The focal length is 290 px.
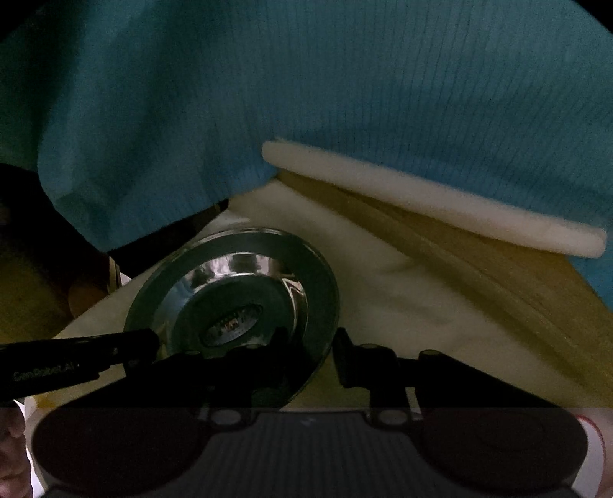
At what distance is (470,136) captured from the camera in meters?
0.125

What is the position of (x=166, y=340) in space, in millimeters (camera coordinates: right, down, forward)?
(-85, 44, 151)

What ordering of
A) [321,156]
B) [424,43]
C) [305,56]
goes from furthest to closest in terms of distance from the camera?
[321,156] → [305,56] → [424,43]

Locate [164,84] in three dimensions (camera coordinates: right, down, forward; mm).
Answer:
(-72, -92, 107)

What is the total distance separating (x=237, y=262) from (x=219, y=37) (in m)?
0.133

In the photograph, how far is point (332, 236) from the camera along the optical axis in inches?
7.76

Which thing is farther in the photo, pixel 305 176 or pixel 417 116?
pixel 305 176

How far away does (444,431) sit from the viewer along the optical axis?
4.9 cm

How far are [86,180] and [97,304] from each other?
100mm

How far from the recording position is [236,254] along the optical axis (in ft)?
0.572

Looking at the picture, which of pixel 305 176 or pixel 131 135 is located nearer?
pixel 131 135

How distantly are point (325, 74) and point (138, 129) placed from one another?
10.7 centimetres

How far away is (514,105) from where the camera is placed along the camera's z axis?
97 millimetres

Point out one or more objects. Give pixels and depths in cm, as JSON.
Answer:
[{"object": "blue cloth", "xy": [307, 96], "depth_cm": 14.3}]

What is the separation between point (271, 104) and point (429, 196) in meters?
0.106

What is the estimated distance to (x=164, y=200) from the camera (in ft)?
0.568

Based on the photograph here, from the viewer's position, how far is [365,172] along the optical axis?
0.144 metres

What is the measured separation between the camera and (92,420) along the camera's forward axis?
45 mm
